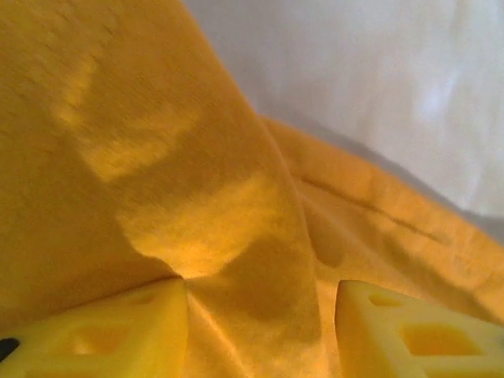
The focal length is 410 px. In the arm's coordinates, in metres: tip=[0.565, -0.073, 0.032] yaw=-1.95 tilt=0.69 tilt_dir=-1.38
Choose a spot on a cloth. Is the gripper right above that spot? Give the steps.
Cloth: at (105, 165)
Going straight down, the gripper lands at: (253, 294)
Gap right in the image ≈ -0.032 m
Gap up in the image ≈ 0.034 m
Image right, in the arm's axes = (cos(yaw), sin(yaw)) = (cos(-1.95), sin(-1.95)) = (-0.370, -0.929)
Image up, in the arm's axes = (-sin(yaw), cos(yaw)) = (0.929, -0.370)
Move = gap right · image right + gap up · image up = -0.032 · (-0.370, -0.929) + 0.034 · (0.929, -0.370) = (0.043, 0.017) m
Goal = tip + move = (0.565, -0.073) + (0.043, 0.017) = (0.608, -0.056) m
Distance to move = √(0.043² + 0.017²) = 0.046 m
Lined up (within 0.02 m)? 0.046 ≥ 0.02, so no
